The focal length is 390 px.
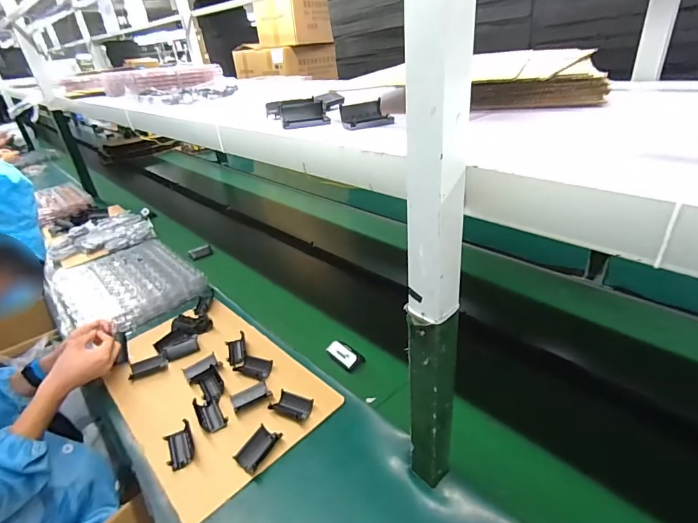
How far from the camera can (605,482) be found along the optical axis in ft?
2.313

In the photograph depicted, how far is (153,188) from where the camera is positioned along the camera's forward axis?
216.5 cm

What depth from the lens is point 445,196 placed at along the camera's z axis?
35.2 centimetres

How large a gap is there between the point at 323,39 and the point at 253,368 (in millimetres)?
1899

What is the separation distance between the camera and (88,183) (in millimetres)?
1766

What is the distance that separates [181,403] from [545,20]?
138.3cm

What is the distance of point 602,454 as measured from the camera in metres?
0.715

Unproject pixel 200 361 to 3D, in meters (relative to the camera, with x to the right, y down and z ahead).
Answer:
(-0.309, 0.209, 0.829)

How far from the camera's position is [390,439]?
0.613 m

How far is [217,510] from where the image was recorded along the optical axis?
57.0cm

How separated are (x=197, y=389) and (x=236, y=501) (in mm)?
245

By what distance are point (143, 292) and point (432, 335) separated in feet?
2.830

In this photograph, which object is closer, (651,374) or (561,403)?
(651,374)

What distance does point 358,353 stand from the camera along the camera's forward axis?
0.804 m

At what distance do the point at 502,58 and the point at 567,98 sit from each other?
0.285 m

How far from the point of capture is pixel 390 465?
0.581 metres

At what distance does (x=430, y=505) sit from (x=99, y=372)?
2.157 ft

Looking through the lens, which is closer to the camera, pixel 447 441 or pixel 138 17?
pixel 447 441

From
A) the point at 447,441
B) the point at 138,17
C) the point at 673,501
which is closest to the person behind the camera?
the point at 447,441

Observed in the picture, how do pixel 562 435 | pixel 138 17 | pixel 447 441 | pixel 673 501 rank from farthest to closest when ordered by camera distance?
pixel 138 17
pixel 562 435
pixel 673 501
pixel 447 441

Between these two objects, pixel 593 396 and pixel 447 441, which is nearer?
pixel 447 441

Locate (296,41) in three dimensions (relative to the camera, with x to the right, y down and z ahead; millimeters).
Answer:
(-265, -1121, 2016)

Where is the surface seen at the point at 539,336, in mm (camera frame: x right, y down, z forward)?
(403, 160, 825)
